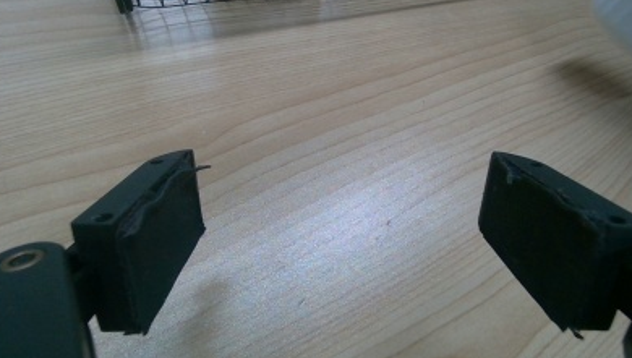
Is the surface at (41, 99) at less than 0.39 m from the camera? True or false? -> true
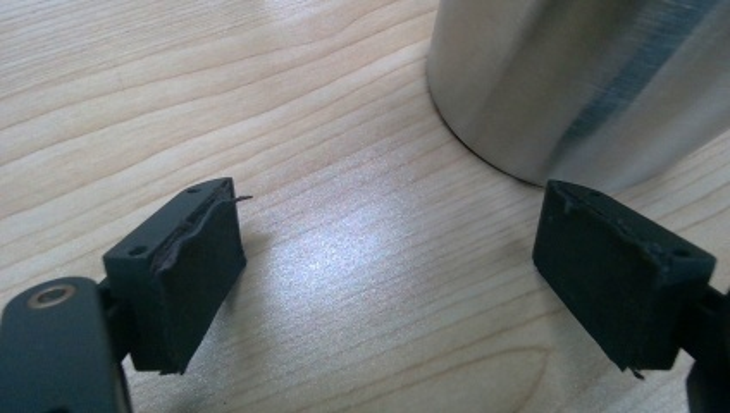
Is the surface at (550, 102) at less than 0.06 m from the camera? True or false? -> false
